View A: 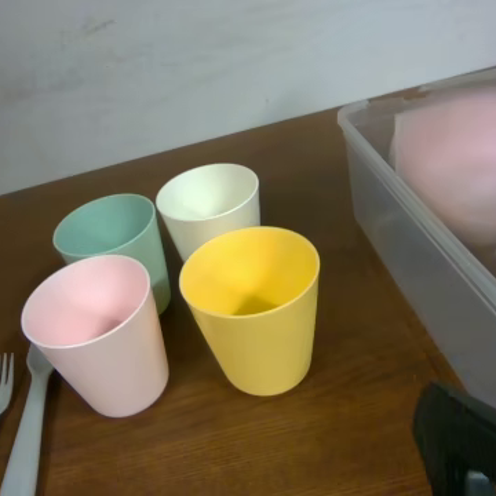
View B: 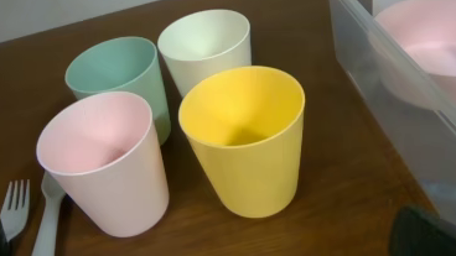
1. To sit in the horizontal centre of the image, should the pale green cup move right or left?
right
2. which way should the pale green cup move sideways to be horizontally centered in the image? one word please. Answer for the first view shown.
right
